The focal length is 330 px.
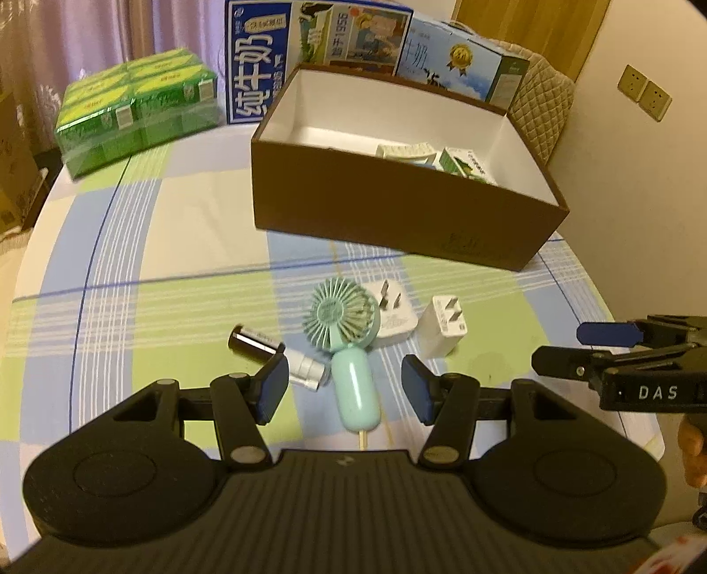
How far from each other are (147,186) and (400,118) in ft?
1.287

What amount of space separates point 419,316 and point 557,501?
294 millimetres

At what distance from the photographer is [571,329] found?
35.1 centimetres

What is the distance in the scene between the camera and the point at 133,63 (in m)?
0.423

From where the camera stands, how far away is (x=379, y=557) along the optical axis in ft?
0.118

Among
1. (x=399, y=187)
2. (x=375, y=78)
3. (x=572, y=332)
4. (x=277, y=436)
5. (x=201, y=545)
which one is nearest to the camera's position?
(x=201, y=545)

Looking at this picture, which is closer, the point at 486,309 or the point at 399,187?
the point at 399,187

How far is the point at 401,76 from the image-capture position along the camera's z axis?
55.9 centimetres

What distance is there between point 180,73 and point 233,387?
0.530 m

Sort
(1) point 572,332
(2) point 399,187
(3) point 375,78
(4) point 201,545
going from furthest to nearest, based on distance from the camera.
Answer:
1. (3) point 375,78
2. (1) point 572,332
3. (2) point 399,187
4. (4) point 201,545

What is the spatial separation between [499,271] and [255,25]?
1.559 feet

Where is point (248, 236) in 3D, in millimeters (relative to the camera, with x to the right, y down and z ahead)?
(-109, -51, 357)

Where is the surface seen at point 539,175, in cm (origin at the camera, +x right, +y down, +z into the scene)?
(25.1, -13.8, 36.0)

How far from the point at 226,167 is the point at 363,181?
229 millimetres

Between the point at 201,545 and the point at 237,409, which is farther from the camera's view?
the point at 237,409

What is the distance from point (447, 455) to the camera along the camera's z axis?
0.200ft

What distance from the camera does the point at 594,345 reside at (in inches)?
7.92

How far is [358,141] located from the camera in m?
0.499

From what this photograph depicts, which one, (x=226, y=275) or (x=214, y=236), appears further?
(x=214, y=236)

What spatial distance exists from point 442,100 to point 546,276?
0.305 metres

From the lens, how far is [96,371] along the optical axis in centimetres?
23.7

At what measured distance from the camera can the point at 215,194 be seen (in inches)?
15.24

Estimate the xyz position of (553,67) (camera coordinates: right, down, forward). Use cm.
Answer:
(55.0, -57.0, 60.8)
